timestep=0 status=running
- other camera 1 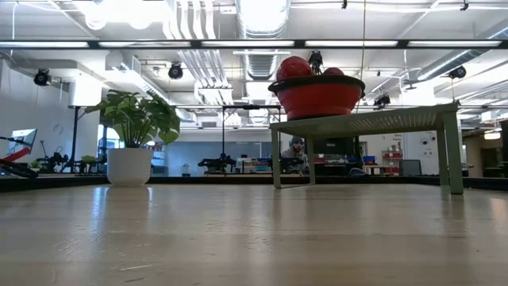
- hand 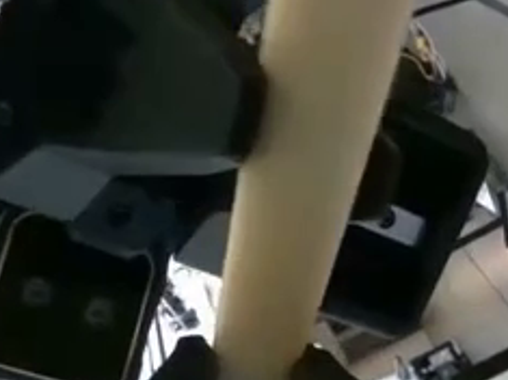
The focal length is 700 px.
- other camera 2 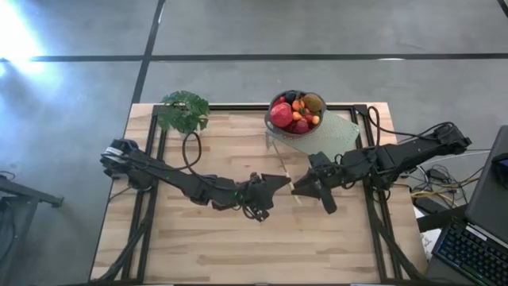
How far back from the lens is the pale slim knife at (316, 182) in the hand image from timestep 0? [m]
0.087

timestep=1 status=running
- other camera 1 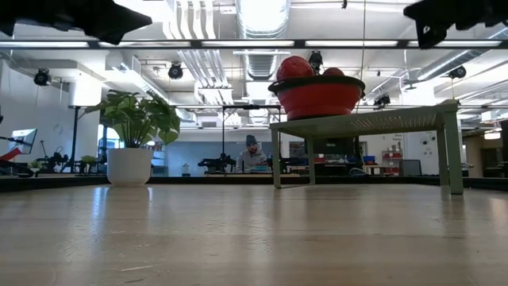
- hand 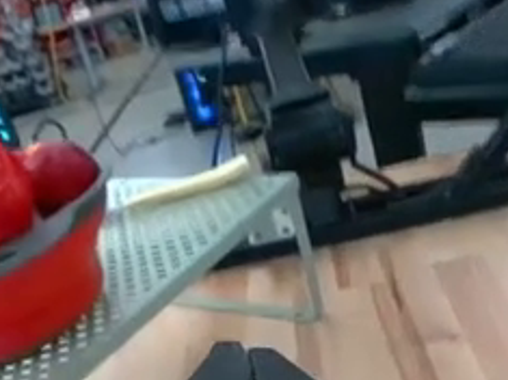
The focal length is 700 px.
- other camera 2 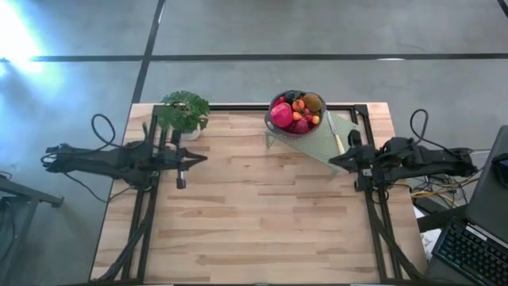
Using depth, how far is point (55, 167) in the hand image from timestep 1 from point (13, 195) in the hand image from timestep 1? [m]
0.062

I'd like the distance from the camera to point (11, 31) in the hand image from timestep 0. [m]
0.139

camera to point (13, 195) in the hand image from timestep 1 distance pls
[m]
0.358

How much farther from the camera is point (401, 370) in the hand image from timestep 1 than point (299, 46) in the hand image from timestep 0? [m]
0.449

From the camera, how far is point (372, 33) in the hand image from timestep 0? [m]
0.079

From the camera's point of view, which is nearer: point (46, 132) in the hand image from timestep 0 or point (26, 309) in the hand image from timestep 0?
point (46, 132) in the hand image from timestep 0

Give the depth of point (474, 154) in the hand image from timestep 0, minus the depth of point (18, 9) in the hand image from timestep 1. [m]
-4.651

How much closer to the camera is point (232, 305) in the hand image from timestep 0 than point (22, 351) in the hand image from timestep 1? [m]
0.296

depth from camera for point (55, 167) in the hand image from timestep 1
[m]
0.418

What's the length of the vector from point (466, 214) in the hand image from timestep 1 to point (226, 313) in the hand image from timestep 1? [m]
0.267

